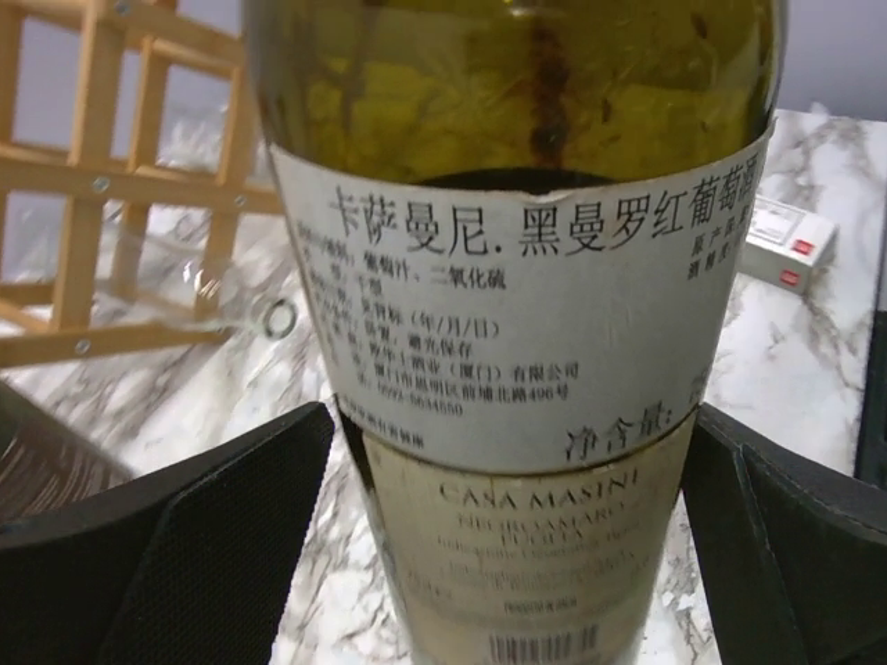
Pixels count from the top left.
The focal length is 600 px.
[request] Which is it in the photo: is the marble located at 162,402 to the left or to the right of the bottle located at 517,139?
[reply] Left
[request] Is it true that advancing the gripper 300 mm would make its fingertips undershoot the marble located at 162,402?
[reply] No
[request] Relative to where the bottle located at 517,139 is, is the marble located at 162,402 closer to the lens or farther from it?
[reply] Farther
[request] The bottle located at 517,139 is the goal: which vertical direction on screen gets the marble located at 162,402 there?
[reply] Up
